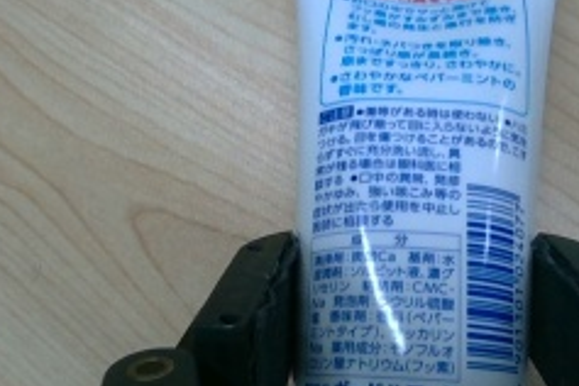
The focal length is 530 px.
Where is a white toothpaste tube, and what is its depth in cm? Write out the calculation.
Location: (418, 191)
Edge pixels: (300, 238), (534, 239)
Apparent size = √((534 - 300)² + (239 - 238)²) = 234 px
True size ≈ 3.7 cm
Depth = focal length × true size / apparent size = 530 × 3.7 / 234 = 8.4 cm
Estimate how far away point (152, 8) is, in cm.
13.1
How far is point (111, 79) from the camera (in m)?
0.129
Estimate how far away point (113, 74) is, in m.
0.129
